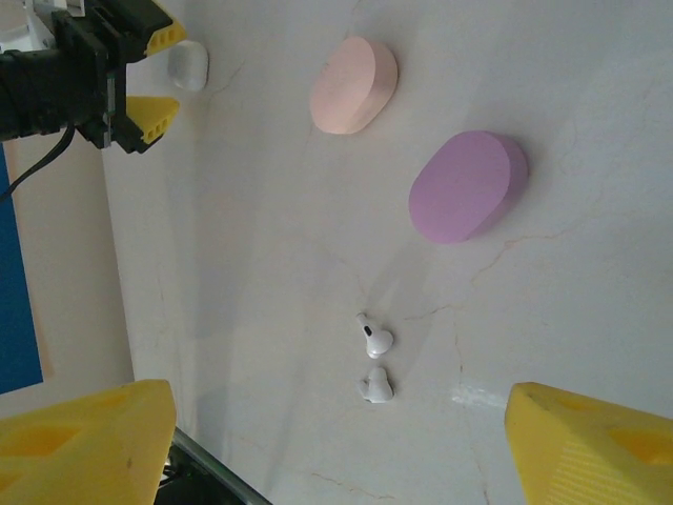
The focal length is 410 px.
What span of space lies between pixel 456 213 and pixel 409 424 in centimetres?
14.8

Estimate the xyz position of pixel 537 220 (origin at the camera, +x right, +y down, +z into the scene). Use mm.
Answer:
(94, -15, 190)

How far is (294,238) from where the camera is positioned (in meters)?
0.328

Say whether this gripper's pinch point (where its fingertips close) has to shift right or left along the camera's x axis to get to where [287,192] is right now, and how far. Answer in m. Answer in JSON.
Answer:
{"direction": "left", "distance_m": 0.038}

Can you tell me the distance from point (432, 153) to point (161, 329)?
1.648ft

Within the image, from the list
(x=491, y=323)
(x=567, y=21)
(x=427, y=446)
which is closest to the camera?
(x=567, y=21)

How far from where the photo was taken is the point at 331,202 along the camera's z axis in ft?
0.956

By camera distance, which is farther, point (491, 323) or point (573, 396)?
point (491, 323)

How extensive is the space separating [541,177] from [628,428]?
0.460 feet

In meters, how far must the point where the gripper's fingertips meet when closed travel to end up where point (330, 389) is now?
0.238

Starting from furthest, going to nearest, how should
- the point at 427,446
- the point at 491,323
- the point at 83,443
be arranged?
the point at 427,446 > the point at 491,323 > the point at 83,443

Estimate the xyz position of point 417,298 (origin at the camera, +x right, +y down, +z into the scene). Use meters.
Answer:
(0.050, 0.027, 0.246)

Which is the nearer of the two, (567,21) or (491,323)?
(567,21)

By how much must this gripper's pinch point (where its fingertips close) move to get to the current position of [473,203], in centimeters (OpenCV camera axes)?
(6.1, -5.5, 9.1)

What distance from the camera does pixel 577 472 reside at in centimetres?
6.8

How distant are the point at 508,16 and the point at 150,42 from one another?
0.276 m

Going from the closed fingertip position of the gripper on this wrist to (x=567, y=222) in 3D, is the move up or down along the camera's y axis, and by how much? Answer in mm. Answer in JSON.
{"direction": "up", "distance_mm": 47}

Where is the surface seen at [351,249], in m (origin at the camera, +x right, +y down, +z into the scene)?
(0.012, -0.002, 0.282)

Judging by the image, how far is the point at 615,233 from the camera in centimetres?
16.8

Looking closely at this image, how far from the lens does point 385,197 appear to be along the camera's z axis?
0.255 m

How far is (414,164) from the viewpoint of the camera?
0.236 m

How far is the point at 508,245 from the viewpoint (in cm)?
20.1

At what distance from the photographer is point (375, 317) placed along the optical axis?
27.4 cm

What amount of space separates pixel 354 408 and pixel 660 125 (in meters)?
0.245

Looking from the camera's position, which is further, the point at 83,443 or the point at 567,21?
the point at 567,21

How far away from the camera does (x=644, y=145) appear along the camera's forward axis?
15.7 centimetres

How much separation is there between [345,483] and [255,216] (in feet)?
0.761
